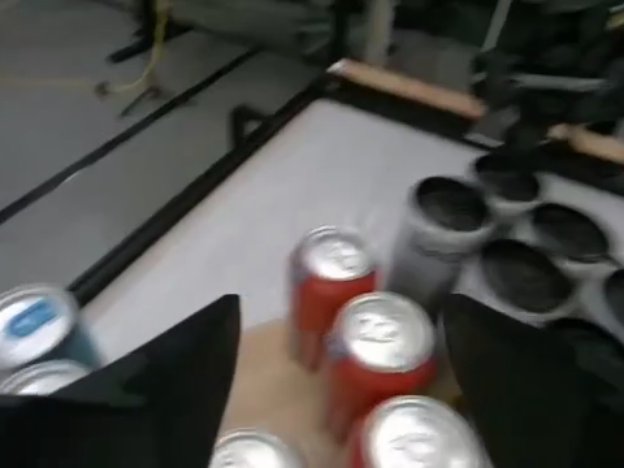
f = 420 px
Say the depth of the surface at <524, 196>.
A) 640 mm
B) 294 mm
B)
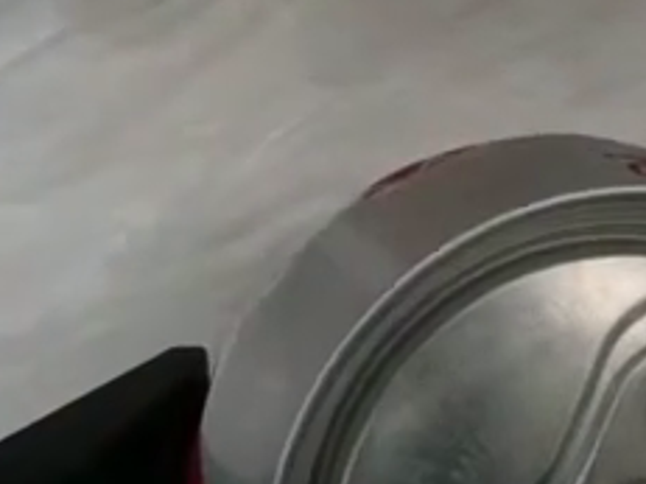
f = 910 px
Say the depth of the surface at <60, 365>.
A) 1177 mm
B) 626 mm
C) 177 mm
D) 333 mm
C)
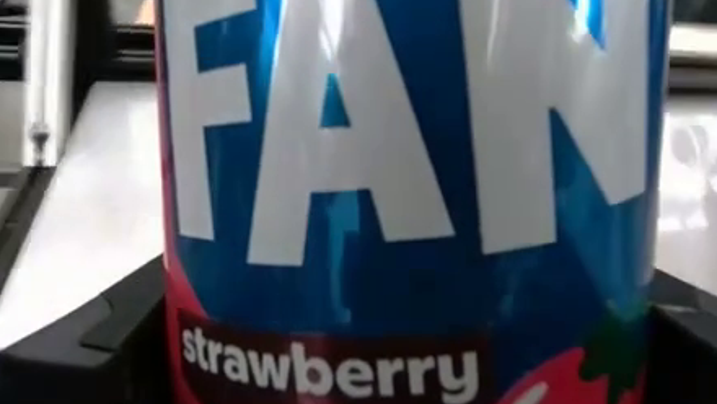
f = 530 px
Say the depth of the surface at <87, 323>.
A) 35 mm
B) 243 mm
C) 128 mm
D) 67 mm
D)
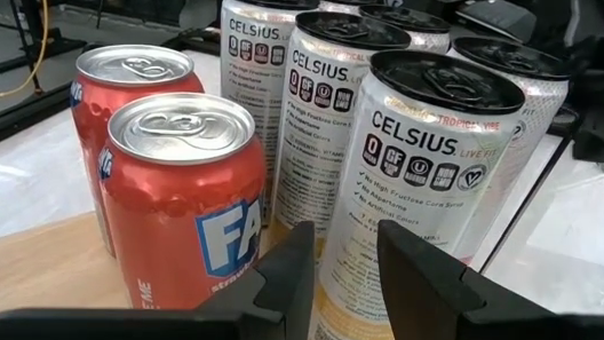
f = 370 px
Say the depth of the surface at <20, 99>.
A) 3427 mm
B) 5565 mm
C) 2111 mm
C)
